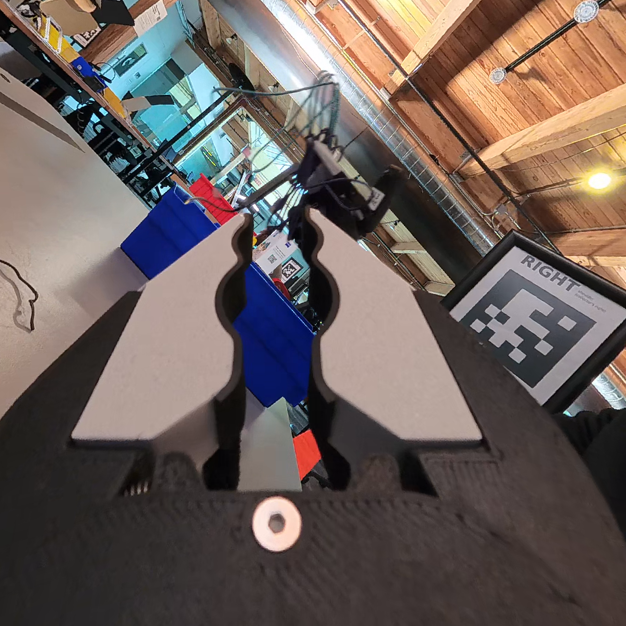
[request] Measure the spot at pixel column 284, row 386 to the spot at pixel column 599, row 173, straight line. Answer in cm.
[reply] 406.9 centimetres
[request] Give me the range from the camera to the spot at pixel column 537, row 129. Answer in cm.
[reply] 327.1 centimetres
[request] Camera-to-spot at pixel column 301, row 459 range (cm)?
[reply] 195.4 centimetres
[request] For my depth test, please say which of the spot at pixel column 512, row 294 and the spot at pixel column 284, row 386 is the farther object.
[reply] the spot at pixel column 512, row 294
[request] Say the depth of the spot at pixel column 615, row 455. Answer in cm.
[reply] 39.2 centimetres
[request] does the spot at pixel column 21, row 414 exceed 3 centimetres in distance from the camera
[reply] yes
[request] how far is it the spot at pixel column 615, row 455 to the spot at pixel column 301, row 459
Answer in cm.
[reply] 168.7 centimetres
